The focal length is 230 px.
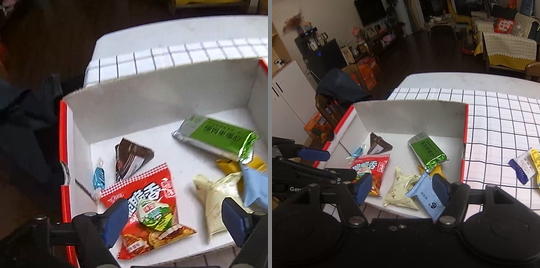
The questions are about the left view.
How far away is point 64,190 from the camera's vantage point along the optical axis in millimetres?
212

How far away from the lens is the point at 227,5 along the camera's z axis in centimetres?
174.1

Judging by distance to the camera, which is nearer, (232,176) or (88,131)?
(232,176)

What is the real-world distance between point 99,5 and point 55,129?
2044mm

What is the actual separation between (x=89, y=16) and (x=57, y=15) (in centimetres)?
51.8

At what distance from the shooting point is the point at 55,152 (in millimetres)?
742

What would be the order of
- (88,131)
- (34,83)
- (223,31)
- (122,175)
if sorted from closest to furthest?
(122,175)
(88,131)
(223,31)
(34,83)

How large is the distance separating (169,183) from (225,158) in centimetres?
9.5

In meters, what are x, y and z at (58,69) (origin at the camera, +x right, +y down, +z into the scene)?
(-0.607, -0.498, 1.699)

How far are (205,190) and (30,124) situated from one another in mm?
668

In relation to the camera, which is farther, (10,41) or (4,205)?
(10,41)

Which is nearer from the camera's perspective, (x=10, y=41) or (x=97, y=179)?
(x=97, y=179)

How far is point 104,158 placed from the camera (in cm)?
34.9

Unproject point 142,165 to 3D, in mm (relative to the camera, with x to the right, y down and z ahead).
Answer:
(12, 46, 330)

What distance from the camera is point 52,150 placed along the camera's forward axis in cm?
74.7

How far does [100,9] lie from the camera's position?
7.242 feet

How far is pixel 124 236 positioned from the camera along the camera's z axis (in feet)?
0.817

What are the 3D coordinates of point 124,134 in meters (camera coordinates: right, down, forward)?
(-0.015, 0.000, 0.362)

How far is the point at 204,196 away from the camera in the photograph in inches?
10.58

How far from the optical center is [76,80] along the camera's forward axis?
928mm

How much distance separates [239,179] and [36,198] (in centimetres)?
73.3

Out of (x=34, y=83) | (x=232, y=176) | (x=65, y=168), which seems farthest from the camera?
(x=34, y=83)

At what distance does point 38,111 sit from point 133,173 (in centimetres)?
56.0
